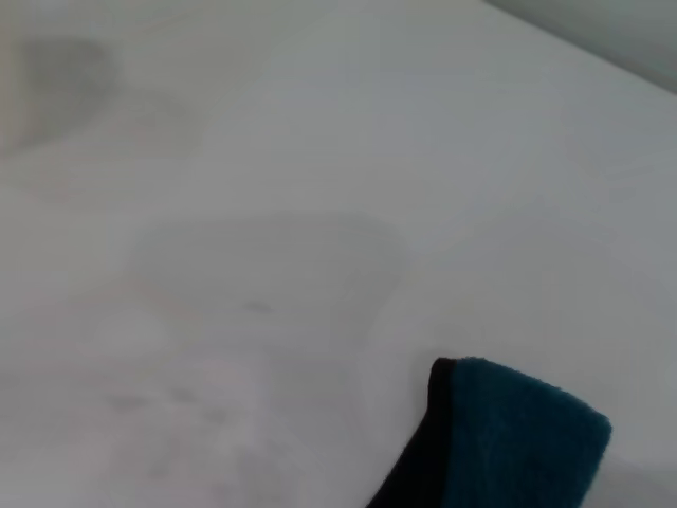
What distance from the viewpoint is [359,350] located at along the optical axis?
25.3cm

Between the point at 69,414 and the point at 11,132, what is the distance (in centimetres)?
14.1

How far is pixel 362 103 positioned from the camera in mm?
321

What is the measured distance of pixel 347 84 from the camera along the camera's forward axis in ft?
1.07

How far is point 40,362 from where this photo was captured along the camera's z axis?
244 mm

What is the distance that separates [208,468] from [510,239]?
0.521 feet

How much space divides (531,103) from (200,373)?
21.2 centimetres

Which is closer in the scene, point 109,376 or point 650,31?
point 109,376

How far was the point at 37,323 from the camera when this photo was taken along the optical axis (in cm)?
25.2

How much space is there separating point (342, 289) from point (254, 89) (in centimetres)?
12.0

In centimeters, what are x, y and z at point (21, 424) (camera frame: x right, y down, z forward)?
(-11.6, 6.1, 23.2)

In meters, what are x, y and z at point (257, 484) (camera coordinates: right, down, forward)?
(-0.031, 0.080, 0.226)

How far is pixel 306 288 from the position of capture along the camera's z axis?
265 millimetres

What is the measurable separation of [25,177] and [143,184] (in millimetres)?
51

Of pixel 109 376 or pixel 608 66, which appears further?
pixel 608 66

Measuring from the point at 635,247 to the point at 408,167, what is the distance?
0.11 m

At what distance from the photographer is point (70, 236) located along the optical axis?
0.27 m

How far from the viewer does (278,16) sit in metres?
0.35

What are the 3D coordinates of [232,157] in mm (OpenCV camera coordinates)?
(-53, -46, 299)

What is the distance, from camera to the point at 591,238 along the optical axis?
0.966ft
